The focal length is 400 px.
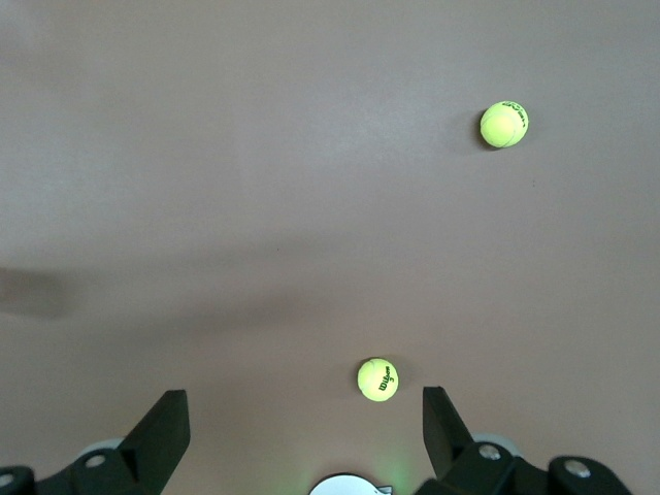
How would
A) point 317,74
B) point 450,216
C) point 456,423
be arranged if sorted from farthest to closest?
1. point 450,216
2. point 317,74
3. point 456,423

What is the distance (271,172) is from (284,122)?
0.265 ft

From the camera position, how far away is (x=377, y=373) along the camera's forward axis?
0.652 metres

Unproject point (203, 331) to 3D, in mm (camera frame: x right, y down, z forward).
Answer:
(-222, 142, 687)

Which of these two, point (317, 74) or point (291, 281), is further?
point (291, 281)

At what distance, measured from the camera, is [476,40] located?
604mm

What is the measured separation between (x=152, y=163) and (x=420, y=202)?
1.427 feet

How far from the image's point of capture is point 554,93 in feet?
2.033

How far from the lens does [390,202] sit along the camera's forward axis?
64.9 centimetres

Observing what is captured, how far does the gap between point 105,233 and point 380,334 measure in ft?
1.607

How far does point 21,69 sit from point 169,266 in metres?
0.370

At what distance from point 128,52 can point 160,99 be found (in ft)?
0.268

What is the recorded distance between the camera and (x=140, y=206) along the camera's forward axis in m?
0.646

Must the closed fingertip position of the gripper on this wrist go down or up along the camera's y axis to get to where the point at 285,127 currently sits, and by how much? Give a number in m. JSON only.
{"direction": "up", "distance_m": 0.251}

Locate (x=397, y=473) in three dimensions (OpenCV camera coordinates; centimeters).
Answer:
(12.2, 42.3, 74.5)

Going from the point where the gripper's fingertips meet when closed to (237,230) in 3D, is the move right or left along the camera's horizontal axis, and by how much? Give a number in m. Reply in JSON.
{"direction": "left", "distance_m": 0.145}

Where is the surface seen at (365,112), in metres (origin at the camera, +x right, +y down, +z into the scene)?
(0.052, -0.213, 0.622)

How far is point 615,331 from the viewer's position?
69.6cm

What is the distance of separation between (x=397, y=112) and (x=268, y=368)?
0.481 meters

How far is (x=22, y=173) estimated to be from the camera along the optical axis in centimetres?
63.4

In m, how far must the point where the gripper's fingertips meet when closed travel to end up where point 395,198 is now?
0.517

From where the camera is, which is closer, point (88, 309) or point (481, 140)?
point (481, 140)

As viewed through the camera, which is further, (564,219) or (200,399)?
(200,399)

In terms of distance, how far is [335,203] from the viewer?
649mm

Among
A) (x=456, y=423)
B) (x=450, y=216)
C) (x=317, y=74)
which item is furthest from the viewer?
(x=450, y=216)

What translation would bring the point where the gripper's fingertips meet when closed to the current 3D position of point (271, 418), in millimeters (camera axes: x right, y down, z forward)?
(-99, 246, 556)

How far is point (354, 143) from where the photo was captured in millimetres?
631
